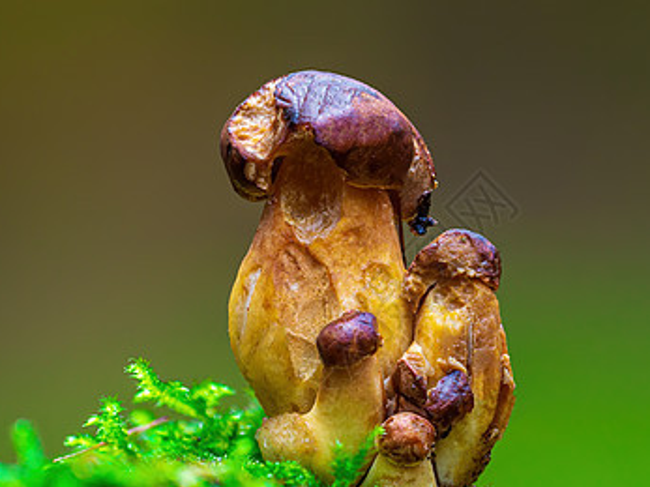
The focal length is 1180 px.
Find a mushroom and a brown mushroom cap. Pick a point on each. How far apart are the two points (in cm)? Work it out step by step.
Mushroom: at (323, 251), depth ≈ 25.0 cm
Brown mushroom cap: at (330, 130), depth ≈ 23.7 cm
Offset in the image plane ≈ 2.4 cm
Depth offset = 25.0 - 23.7 = 1.3 cm
Straight-line distance = √(offset in the image plane² + depth offset²) = √(2.4² + 1.3²) = 2.7 cm
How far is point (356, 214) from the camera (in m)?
0.253
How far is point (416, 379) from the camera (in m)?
0.238
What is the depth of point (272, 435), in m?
0.245
